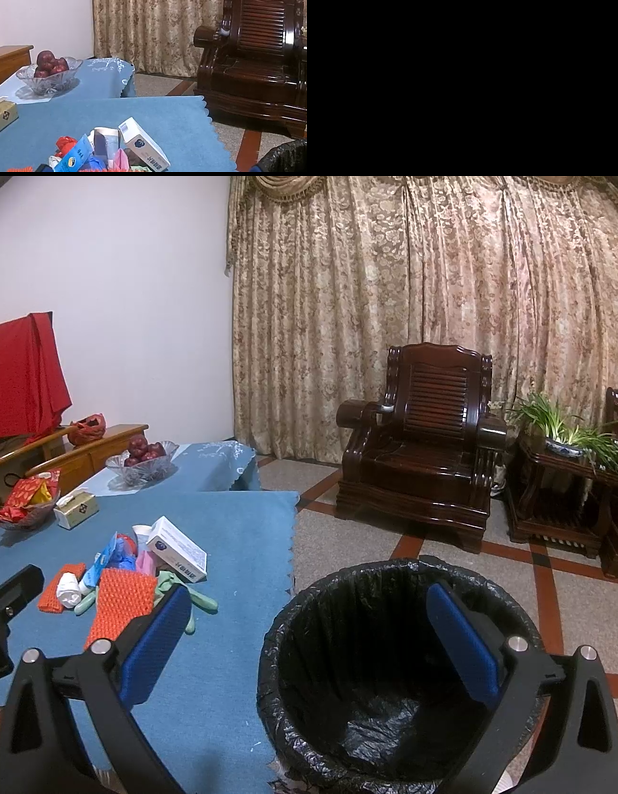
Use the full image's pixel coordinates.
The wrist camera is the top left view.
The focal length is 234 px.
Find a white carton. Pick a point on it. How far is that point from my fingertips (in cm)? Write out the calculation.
Where the fingertips would meet: at (152, 163), depth ≈ 13.1 cm
White carton: at (145, 146), depth ≈ 38.4 cm
Forward = object depth − fingertip depth = 38.4 − 13.1 = 25.3 cm
Right of the fingertips ≈ -1.2 cm
Down from the fingertips ≈ 3.7 cm
Distance = √(forward² + right² + down²) = √(25.3² + (-1.2)² + 3.7²) = 25.6 cm
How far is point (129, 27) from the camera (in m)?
2.475
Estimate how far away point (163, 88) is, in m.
2.177
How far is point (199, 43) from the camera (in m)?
1.443
